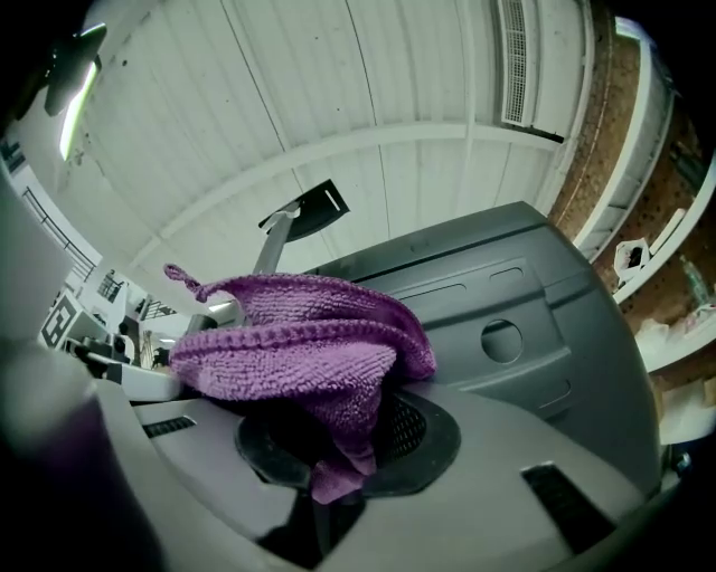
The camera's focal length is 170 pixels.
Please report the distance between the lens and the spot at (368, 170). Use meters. From the viewpoint of this photo, the spot at (368, 170) is 1.232 meters away.
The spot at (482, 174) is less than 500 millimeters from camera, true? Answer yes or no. no
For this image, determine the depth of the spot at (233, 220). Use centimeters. From the viewpoint of this photo, the spot at (233, 220) is 146.7 centimeters away.
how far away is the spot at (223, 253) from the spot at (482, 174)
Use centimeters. A string stretched from the spot at (482, 174) to the spot at (223, 253) would measure 299.4 centimeters.
